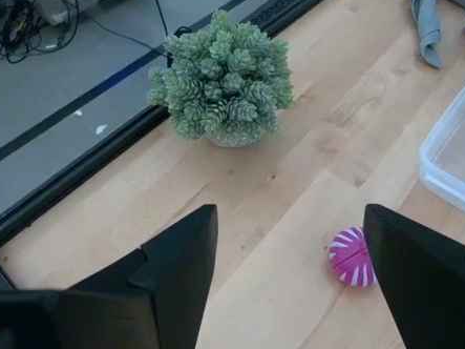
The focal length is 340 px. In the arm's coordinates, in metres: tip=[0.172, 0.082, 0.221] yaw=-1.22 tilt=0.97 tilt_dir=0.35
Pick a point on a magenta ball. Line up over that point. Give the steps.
Magenta ball: pixel (347, 249)
Where the gripper would land: (273, 337)
Gap right in the image ≈ 0.068 m
Gap up in the image ≈ 0.067 m
Image right, in the arm's axes = (cos(yaw), sin(yaw)) = (cos(-1.22), sin(-1.22)) = (0.344, -0.939)
Image up, in the arm's axes = (-sin(yaw), cos(yaw)) = (0.939, 0.344)
Move = gap right × image right + gap up × image up = 0.068 × (0.344, -0.939) + 0.067 × (0.939, 0.344) = (0.086, -0.041) m
Target = tip + move = (0.172, 0.082) + (0.086, -0.041) = (0.258, 0.041) m
Distance to move = √(0.086² + (-0.041)²) = 0.095 m
Lined up before moving (within 0.02 m)? 0.095 ≥ 0.02, so no
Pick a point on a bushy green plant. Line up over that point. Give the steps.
Bushy green plant: pixel (224, 87)
Where the gripper would land: (273, 337)
Gap right in the image ≈ -0.046 m
Gap up in the image ≈ 0.198 m
Image right, in the arm's axes = (cos(yaw), sin(yaw)) = (cos(-1.22), sin(-1.22)) = (0.344, -0.939)
Image up, in the arm's axes = (-sin(yaw), cos(yaw)) = (0.939, 0.344)
Move = gap right × image right + gap up × image up = -0.046 × (0.344, -0.939) + 0.198 × (0.939, 0.344) = (0.170, 0.111) m
Target = tip + move = (0.172, 0.082) + (0.170, 0.111) = (0.342, 0.193) m
Distance to move = √(0.170² + 0.111²) = 0.203 m
Lined up before moving (within 0.02 m)? 0.203 ≥ 0.02, so no
